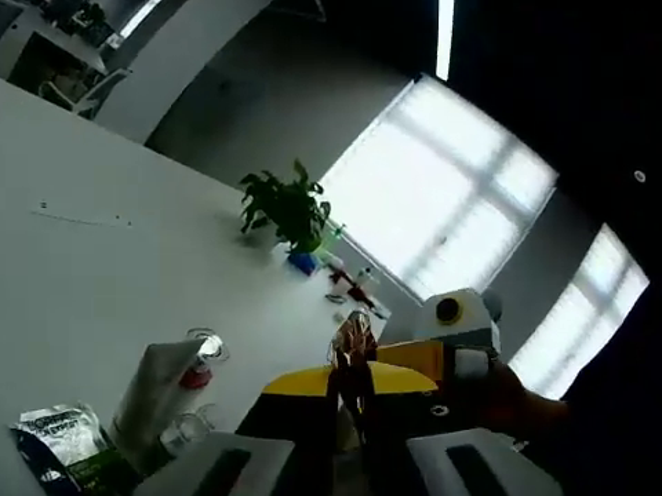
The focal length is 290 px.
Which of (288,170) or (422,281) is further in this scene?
(288,170)

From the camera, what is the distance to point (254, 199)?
1.091 metres

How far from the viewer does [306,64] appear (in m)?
2.813

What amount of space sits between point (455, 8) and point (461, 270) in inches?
81.80

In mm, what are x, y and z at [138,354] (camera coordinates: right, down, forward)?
(-273, 155, 328)

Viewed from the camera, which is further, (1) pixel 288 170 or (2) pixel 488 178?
(1) pixel 288 170

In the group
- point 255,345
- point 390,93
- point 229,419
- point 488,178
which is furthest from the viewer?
point 390,93

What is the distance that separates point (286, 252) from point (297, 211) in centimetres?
34.9

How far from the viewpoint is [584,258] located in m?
2.006

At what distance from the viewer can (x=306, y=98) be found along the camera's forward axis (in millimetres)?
2769

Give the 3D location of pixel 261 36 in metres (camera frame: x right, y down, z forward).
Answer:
(-0.949, -2.744, 3.005)

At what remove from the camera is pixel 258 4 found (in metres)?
2.218

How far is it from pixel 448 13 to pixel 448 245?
6.163 ft

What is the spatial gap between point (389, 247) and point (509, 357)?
1.522m

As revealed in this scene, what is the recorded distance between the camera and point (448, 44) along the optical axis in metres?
1.670

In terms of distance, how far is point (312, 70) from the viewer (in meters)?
2.788

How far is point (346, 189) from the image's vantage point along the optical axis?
266.0 cm

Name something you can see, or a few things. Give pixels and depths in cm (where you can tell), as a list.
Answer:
- potted plant [288, 207]: 104.4 cm
- dark green sachet [68, 452]
- white table [19, 274]
- white tube [153, 382]: 17.8 cm
